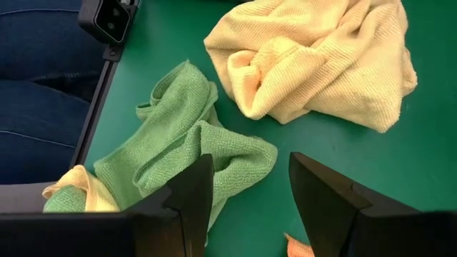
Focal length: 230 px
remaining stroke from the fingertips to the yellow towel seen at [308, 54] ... 88 millimeters
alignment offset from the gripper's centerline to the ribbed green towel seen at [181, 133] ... left 51 millimeters / down 22 millimeters
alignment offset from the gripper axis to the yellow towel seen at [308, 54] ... right 51 millimeters / up 46 millimeters
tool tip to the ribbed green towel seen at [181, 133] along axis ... 98 millimeters
